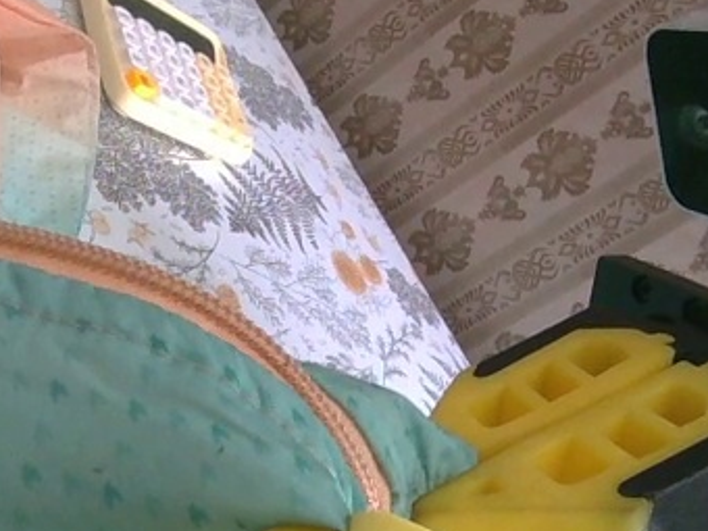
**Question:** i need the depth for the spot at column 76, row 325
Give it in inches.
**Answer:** 4.0 in

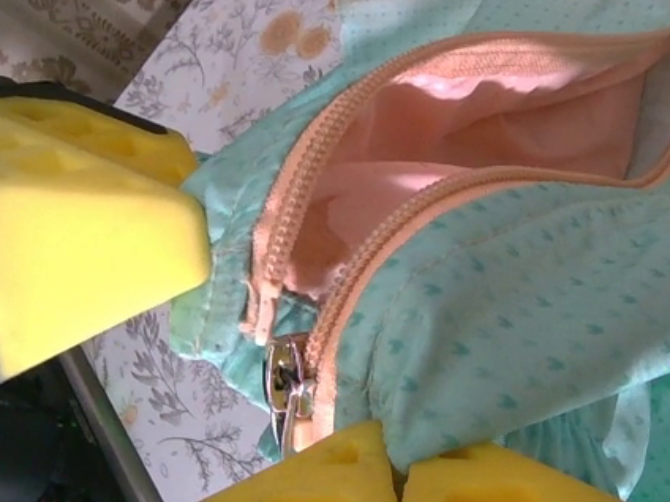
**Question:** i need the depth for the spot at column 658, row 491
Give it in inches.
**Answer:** 8.6 in

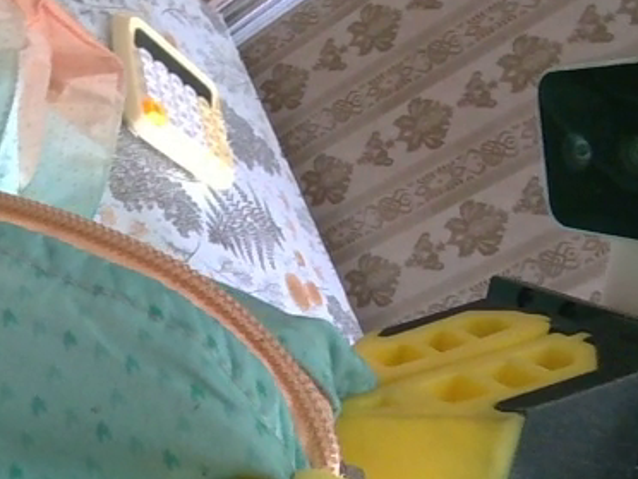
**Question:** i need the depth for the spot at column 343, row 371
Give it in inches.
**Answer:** 5.2 in

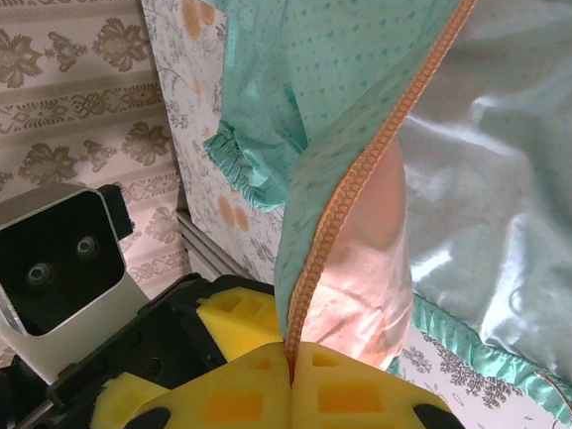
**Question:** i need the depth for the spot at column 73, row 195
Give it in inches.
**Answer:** 5.3 in

